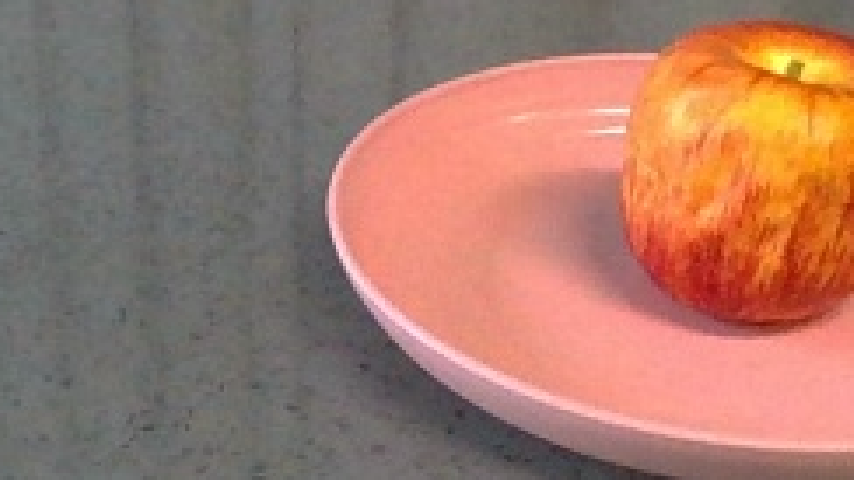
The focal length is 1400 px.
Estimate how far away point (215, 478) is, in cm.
29.3
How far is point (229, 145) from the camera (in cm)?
43.6
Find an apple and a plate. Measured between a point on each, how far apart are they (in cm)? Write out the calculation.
Apple: pixel (778, 134), depth ≈ 29.9 cm
Plate: pixel (474, 204), depth ≈ 38.2 cm
Offset in the image plane ≈ 6.1 cm
Depth offset = 38.2 - 29.9 = 8.3 cm
Distance = √(offset in the image plane² + depth offset²) = √(6.1² + 8.3²) = 10.3 cm
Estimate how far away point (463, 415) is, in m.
0.313
